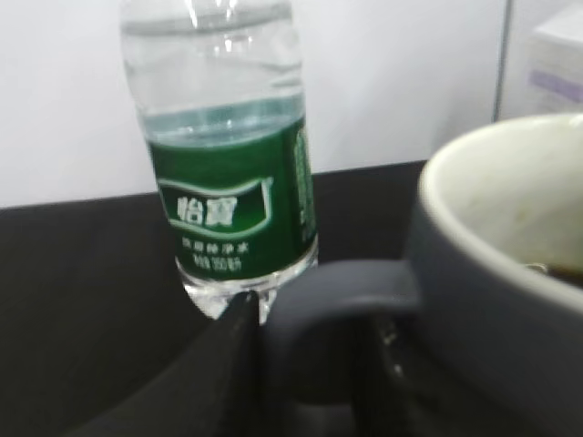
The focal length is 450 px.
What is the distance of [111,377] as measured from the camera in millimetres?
163

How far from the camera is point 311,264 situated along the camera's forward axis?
0.183m

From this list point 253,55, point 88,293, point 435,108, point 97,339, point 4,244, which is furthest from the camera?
point 435,108

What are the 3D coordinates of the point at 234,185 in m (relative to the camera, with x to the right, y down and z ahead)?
(-0.019, -0.006, 0.149)

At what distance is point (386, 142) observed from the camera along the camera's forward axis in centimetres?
29.3

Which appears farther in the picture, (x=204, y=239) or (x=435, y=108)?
(x=435, y=108)

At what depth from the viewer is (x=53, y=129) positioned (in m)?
0.279

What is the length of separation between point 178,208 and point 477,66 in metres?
0.207

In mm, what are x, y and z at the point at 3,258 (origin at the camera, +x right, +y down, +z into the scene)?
(-154, 29, 242)

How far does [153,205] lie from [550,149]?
0.222 m

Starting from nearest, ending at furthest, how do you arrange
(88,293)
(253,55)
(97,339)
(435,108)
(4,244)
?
(253,55), (97,339), (88,293), (4,244), (435,108)

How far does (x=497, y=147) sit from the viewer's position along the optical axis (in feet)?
0.373

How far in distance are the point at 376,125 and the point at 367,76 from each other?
3.2 cm

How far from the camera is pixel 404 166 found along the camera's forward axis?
28.8cm

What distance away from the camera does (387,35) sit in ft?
0.853

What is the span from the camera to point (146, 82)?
14.1cm

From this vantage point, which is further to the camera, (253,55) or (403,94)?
(403,94)

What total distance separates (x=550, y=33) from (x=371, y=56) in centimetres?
11.4

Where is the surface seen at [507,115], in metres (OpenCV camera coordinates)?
(0.136, -0.055, 0.284)

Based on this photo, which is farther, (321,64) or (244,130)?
(321,64)

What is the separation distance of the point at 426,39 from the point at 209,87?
0.565 feet

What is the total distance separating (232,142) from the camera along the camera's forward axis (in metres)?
0.144

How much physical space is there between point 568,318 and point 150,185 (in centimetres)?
27.2
